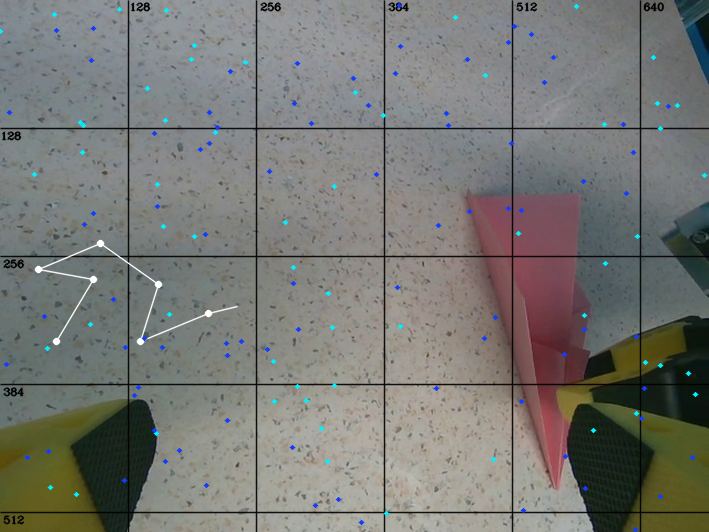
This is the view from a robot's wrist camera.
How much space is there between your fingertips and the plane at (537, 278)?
Around 27.2 cm
